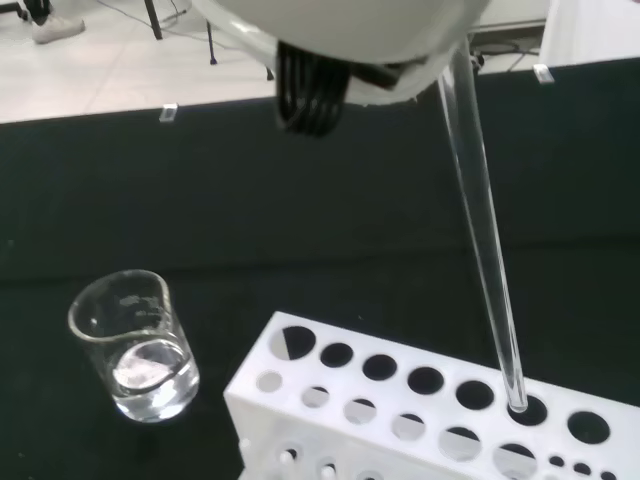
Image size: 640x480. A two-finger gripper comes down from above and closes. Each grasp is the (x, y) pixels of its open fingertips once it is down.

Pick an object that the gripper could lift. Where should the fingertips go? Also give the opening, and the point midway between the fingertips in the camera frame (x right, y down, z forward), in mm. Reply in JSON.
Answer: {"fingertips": [[69, 359], [189, 302]], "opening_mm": 89, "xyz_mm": [-137, 64, 440]}

